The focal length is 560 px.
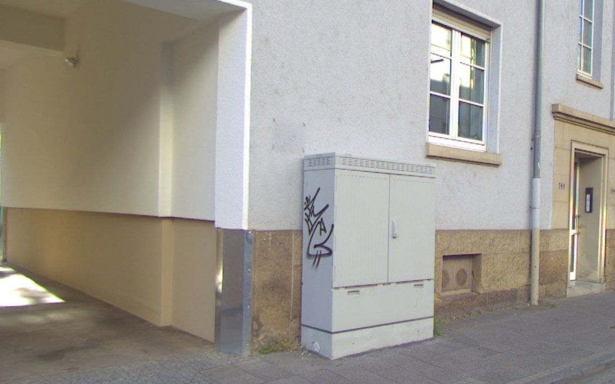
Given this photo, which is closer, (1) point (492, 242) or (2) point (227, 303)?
(2) point (227, 303)

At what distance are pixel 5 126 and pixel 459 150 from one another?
10.8 m

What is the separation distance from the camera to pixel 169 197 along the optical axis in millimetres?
6523

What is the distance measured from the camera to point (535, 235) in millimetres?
7855

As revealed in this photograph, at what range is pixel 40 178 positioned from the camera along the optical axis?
35.5ft

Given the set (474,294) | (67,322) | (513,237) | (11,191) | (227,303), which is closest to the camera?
(227,303)

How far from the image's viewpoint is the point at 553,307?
7517 mm

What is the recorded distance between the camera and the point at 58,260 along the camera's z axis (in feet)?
33.2

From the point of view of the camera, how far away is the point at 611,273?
31.1ft

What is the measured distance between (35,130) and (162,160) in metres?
5.91

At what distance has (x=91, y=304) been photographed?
769 centimetres

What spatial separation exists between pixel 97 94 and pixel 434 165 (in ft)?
15.7

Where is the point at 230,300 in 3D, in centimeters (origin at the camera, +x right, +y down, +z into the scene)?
(-69, 97, 527)

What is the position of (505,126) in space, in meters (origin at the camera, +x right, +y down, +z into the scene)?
(2.77, -0.88, 7.58)

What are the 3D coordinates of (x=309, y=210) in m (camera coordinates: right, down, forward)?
(0.03, 0.17, 5.49)

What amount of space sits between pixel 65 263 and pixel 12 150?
428 cm

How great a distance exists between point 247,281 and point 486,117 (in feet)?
14.0

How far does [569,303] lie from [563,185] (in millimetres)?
1865

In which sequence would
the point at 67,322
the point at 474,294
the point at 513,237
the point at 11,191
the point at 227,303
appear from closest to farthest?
the point at 227,303 → the point at 67,322 → the point at 474,294 → the point at 513,237 → the point at 11,191

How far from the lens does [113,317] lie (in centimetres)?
684

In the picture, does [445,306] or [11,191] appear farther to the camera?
[11,191]

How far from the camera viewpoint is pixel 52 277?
33.7 ft

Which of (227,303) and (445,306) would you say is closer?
(227,303)
